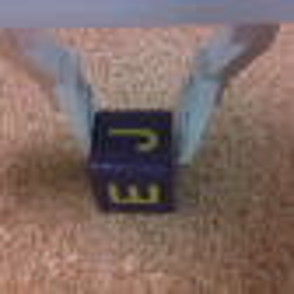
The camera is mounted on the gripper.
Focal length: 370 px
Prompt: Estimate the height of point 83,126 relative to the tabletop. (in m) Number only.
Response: 0.04

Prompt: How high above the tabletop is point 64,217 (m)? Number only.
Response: 0.00

